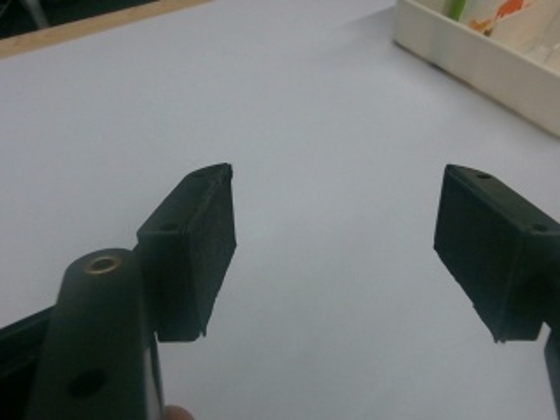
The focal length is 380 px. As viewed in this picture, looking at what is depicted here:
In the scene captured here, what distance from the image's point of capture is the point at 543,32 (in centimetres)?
37.3

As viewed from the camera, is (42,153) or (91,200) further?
(42,153)

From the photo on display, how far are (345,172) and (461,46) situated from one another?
17.0 cm

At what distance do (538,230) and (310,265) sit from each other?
0.531 ft

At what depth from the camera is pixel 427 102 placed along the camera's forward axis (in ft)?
1.094

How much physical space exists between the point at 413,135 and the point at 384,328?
0.559 feet

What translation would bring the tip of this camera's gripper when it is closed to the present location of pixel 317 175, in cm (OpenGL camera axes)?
(1.3, 2.0, -16.7)

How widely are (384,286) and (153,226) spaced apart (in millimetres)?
170

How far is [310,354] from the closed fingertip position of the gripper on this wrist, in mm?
118

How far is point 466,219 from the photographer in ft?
0.295

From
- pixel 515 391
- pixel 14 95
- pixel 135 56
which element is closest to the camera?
pixel 515 391

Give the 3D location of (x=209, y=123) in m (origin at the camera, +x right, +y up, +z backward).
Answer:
(-0.056, 0.069, -0.309)

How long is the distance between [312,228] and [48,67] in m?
0.288

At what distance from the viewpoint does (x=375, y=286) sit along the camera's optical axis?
219mm

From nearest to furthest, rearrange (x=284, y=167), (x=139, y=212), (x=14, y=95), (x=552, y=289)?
(x=552, y=289) → (x=139, y=212) → (x=284, y=167) → (x=14, y=95)

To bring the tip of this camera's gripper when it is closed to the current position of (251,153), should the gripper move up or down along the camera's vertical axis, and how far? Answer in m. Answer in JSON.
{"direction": "up", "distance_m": 0.038}

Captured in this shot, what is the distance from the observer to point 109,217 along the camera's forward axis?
24.9 centimetres

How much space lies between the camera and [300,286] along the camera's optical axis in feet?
0.719

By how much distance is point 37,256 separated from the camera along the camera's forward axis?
0.759ft

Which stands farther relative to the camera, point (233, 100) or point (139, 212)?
point (233, 100)

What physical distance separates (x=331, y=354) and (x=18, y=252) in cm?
18.8

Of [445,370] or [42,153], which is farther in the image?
[42,153]

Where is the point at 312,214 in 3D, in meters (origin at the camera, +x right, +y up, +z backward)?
(0.022, -0.003, -0.252)

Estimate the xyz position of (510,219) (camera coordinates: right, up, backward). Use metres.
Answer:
(0.048, -0.002, -0.074)

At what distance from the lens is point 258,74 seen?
1.167 ft

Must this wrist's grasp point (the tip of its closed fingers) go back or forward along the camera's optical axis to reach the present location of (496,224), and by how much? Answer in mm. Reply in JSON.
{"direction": "back", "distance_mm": 28}

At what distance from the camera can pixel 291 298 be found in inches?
8.42
